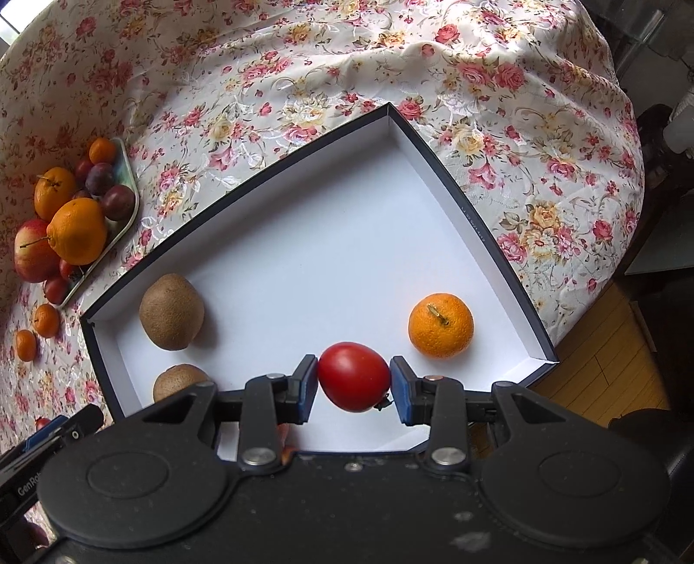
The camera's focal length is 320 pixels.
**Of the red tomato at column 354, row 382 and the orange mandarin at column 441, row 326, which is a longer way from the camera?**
the orange mandarin

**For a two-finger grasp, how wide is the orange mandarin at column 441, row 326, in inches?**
around 1.7 in

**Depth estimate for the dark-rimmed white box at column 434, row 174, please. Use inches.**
around 8.3 in

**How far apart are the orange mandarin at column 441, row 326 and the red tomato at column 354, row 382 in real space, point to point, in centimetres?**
around 8.8 cm

